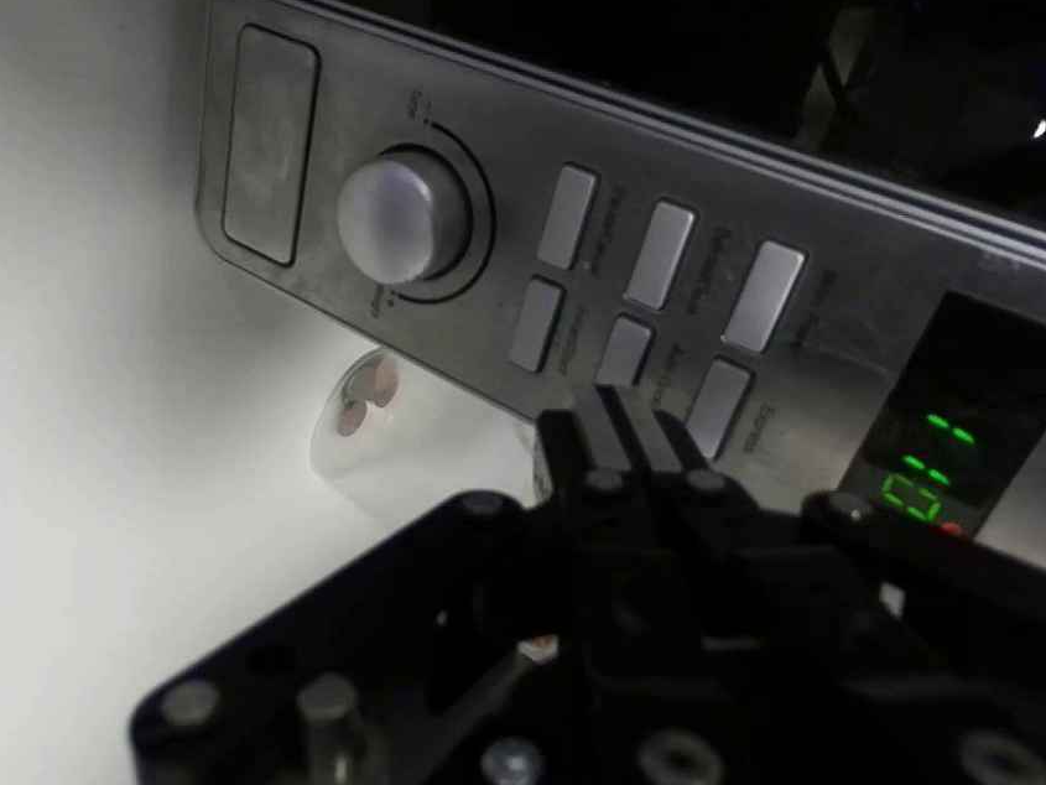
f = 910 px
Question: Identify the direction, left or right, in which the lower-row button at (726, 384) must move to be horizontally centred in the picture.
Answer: Left.

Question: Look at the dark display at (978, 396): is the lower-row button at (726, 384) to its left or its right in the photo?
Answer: Left.

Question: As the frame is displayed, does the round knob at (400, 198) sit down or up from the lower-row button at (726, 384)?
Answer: Up.

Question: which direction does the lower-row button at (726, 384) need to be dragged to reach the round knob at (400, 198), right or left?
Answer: Left.

